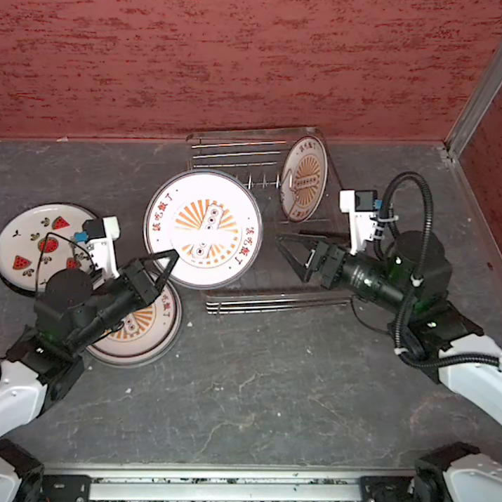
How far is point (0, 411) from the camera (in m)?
0.540
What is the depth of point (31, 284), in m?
0.955
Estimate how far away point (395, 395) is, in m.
0.867
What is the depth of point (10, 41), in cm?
106.2
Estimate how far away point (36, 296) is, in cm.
94.4
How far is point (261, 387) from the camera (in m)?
0.867
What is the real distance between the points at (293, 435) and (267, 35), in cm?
74.9
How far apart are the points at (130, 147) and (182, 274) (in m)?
0.559
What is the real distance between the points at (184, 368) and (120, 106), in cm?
61.4
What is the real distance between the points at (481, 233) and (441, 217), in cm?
10.4
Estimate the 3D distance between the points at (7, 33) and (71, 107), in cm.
22.1
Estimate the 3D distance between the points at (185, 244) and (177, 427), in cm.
30.5
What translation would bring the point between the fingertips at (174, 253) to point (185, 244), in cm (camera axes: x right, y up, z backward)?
1.6, 1.4, -0.1
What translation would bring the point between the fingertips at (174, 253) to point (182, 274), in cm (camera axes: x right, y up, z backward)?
1.2, -3.1, 1.1
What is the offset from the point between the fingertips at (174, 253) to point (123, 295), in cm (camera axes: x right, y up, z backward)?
-6.7, -4.8, 7.9
